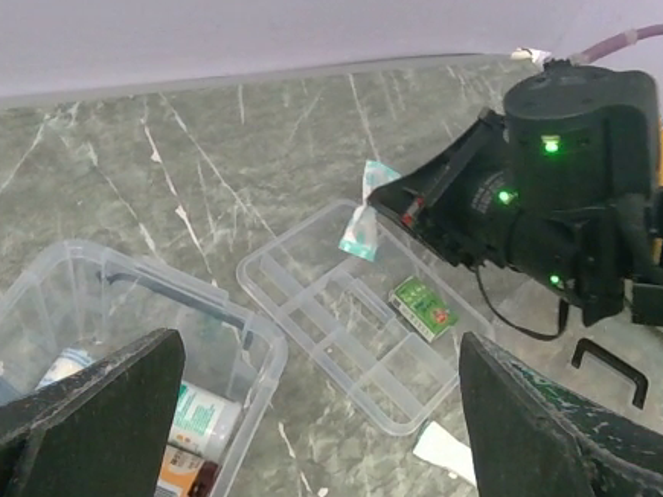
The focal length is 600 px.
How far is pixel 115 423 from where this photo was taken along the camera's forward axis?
0.12 metres

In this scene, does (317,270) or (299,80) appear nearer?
(317,270)

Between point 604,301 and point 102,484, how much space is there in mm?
293

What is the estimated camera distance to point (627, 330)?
2.058 feet

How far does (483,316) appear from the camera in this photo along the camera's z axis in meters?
0.59

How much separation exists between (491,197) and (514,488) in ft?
0.93

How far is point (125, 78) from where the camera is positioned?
2.146 feet

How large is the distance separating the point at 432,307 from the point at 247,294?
0.18 m

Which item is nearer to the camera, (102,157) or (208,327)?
(208,327)

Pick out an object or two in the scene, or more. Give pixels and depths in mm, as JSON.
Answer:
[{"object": "black handle", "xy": [611, 368], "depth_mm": 573}]

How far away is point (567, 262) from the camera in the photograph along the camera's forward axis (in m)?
0.32

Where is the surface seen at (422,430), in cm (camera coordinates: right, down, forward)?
(7.7, 15.3, 49.2)

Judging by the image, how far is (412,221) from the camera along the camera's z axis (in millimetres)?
401

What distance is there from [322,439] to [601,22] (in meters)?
0.74

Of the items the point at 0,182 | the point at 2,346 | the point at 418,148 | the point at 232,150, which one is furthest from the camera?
the point at 418,148

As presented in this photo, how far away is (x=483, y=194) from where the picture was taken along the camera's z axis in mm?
378

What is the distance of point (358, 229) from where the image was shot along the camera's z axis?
50.9cm

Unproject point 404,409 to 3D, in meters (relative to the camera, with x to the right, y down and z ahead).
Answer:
(0.062, 0.136, 0.496)
